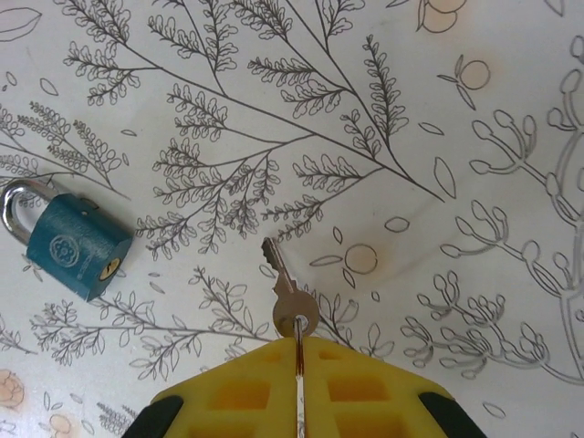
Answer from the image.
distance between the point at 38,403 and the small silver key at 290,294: 11.1cm
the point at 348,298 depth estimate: 10.4cm
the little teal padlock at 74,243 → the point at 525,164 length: 12.5cm
